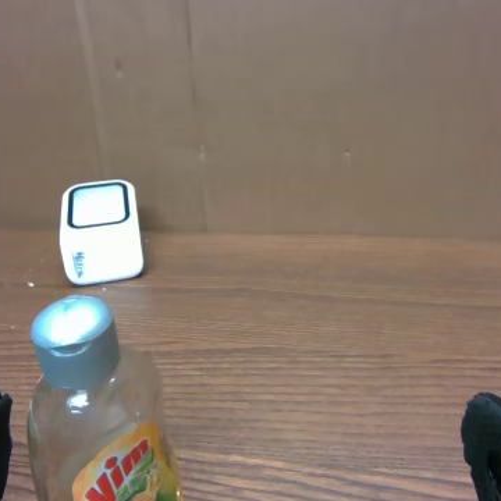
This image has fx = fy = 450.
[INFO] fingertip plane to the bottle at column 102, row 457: 2.3 inches
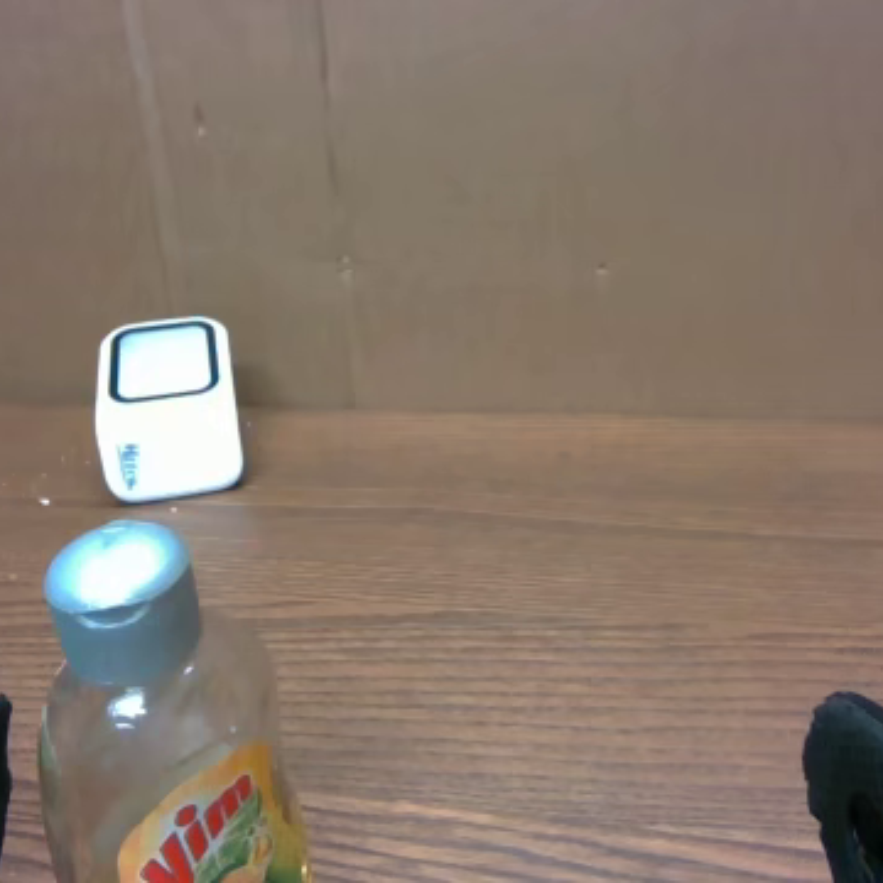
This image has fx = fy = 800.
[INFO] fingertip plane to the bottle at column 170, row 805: 2.3 inches
